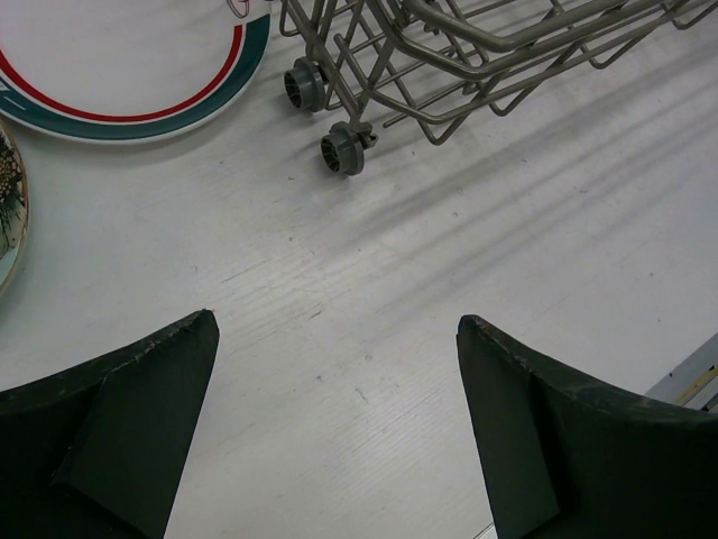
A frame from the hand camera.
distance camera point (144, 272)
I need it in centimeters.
27.0 cm, roughly.

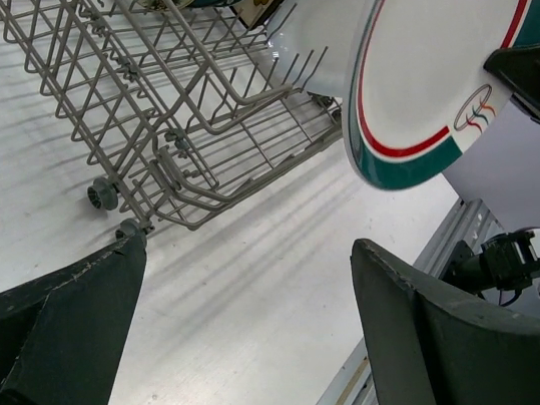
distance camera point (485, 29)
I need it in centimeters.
27.2 cm, roughly.

